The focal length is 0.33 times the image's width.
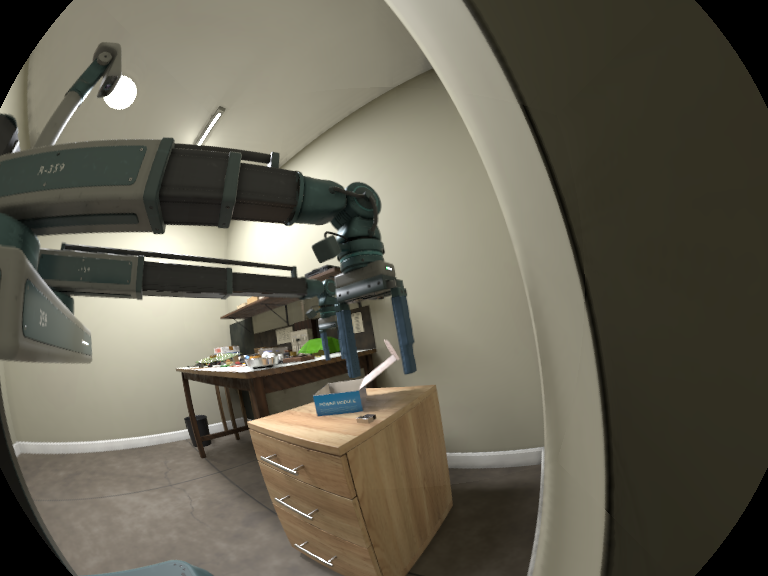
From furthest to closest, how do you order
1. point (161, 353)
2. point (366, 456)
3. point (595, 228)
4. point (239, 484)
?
1. point (161, 353)
2. point (239, 484)
3. point (366, 456)
4. point (595, 228)

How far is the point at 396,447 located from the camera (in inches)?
24.00

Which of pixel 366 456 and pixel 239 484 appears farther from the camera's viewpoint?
pixel 239 484

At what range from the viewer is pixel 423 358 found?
1.313 metres

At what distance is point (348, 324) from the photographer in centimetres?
36.7

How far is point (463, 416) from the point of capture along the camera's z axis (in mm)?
1162

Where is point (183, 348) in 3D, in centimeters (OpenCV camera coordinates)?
(-207.7, 62.7, 202.6)

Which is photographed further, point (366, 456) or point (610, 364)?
point (366, 456)

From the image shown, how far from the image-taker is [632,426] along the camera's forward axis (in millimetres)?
226

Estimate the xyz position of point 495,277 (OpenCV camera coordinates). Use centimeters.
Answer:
(53.4, -5.0, 114.4)

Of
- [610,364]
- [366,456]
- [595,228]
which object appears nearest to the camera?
[595,228]

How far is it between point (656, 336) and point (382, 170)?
163.6cm

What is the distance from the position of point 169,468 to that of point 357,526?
1815 mm

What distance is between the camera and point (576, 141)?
0.267 meters

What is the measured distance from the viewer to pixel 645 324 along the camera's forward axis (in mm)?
201

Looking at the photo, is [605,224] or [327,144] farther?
[327,144]

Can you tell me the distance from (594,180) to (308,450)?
76.8cm

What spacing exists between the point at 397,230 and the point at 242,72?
1573mm

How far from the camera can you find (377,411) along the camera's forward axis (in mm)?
690

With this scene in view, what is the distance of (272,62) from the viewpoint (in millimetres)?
1109

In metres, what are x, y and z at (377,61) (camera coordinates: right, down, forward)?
(-0.045, -1.584, 1.292)

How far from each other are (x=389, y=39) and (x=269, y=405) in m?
3.109

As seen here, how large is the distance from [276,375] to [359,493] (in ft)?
2.031
